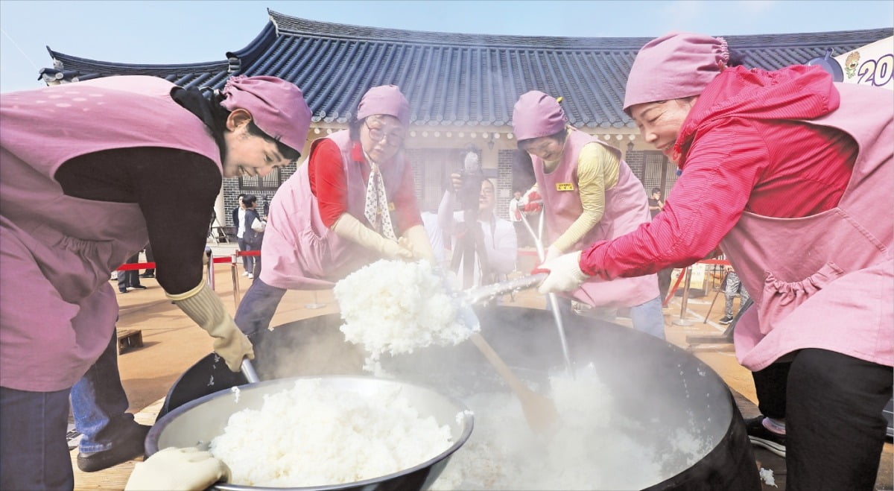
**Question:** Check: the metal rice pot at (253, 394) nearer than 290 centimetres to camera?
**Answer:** Yes.

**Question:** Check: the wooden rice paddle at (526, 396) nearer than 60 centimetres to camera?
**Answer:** No.

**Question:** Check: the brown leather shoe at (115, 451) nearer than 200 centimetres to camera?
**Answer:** Yes.

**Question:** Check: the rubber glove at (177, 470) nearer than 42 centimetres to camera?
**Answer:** No.

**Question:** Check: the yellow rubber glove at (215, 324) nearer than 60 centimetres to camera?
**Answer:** No.

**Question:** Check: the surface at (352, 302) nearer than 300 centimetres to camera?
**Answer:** Yes.

